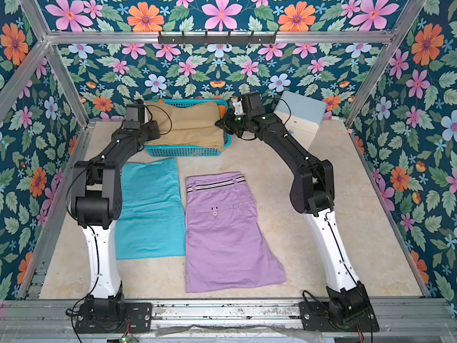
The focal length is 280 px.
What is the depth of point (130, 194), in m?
0.974
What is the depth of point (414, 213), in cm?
90.3
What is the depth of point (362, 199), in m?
0.992
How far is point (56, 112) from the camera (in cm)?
106.5
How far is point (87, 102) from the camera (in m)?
1.193
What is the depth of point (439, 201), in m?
0.810
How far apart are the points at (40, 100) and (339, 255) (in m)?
1.032
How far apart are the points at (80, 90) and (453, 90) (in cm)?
125.3
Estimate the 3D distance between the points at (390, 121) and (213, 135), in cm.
64.3
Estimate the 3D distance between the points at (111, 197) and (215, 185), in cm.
47.9
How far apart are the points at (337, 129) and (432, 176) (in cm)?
42.7
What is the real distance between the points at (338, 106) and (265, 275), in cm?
80.4
